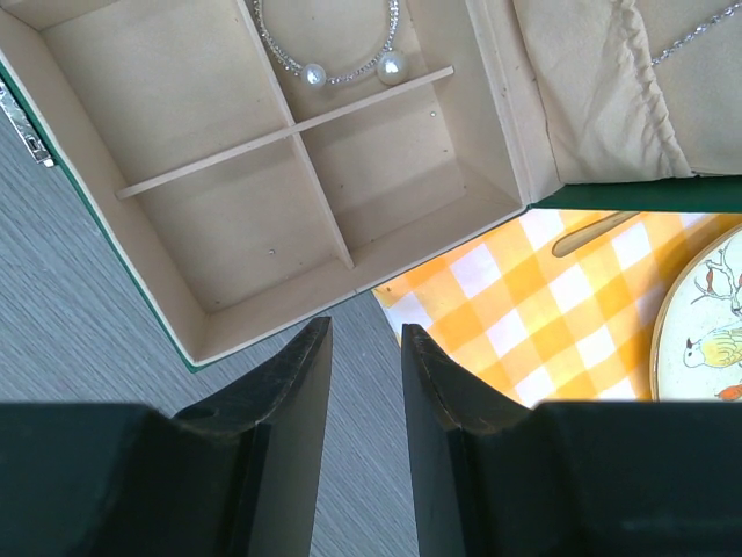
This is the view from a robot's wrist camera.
To get the orange checkered cloth at (545, 325) centred in the shot as soon as possible, should the camera turn right or left?
right
Rotating the image by a full turn, which half holds the plate at (697, 342), right or left?
right
